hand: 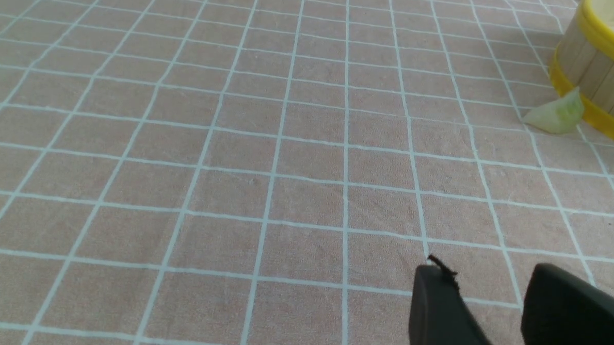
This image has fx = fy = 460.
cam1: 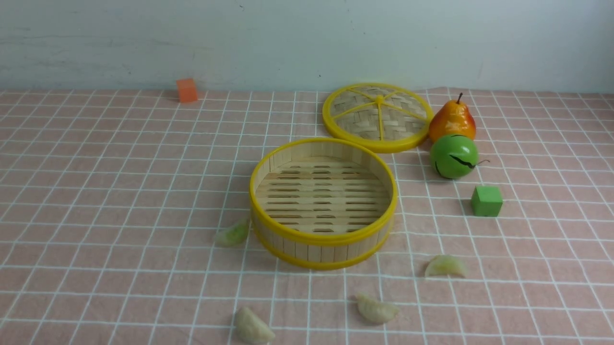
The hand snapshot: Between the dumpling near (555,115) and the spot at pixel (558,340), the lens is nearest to the spot at pixel (558,340).
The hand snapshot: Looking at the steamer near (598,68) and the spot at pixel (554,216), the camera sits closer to the spot at pixel (554,216).
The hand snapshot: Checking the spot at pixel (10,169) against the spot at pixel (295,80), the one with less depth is the spot at pixel (10,169).
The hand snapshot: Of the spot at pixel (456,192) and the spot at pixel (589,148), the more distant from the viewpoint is the spot at pixel (589,148).
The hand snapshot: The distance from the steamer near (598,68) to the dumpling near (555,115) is 4.6 cm.
